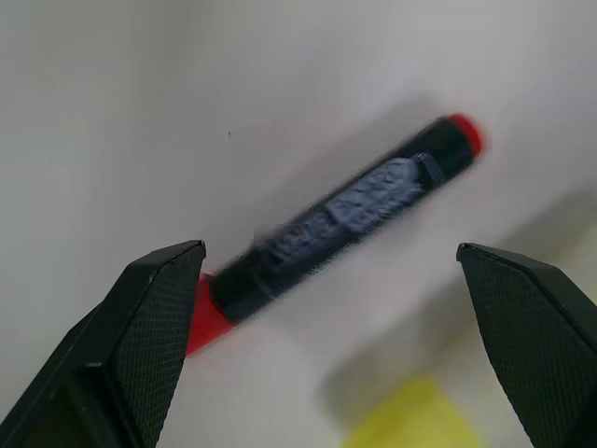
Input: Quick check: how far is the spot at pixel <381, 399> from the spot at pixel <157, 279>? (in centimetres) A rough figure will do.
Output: 8 cm
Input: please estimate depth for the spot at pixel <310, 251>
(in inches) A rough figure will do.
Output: 4 in
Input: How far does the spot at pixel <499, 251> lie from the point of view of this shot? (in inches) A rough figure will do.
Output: 3 in
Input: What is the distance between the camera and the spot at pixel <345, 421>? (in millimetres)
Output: 111 mm
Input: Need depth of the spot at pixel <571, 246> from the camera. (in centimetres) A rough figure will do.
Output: 11 cm
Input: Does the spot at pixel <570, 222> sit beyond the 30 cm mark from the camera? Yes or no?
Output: no
